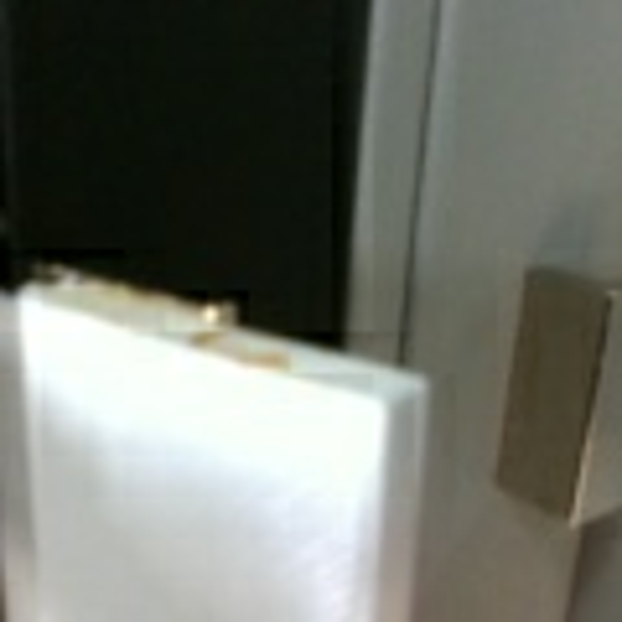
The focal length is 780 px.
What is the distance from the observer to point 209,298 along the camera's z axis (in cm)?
8.0

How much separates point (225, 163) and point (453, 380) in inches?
1.92

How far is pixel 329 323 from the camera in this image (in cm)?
9.3

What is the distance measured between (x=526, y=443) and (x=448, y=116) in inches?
1.98

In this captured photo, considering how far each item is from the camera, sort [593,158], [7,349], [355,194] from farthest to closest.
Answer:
[593,158] → [355,194] → [7,349]

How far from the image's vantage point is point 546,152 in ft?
0.36

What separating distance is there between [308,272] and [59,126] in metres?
0.03

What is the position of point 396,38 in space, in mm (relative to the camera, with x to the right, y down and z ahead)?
(7, -33, 88)

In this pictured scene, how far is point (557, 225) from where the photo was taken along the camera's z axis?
0.383ft

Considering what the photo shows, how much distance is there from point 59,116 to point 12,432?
0.03m

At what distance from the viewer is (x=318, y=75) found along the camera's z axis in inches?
3.27

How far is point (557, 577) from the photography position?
0.475 ft

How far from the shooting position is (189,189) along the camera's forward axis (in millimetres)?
76

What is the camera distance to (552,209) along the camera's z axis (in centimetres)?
11.5

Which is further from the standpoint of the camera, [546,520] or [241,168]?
[546,520]

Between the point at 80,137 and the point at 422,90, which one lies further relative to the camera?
the point at 422,90

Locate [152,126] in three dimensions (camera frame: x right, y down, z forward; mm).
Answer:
(-17, -19, 72)

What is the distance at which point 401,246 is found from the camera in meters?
0.10

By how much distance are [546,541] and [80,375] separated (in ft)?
0.35

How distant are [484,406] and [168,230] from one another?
0.06m

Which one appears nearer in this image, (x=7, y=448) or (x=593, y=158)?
(x=7, y=448)

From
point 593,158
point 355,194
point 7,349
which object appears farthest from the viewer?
point 593,158

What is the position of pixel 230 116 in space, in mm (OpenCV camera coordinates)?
(-10, -22, 77)
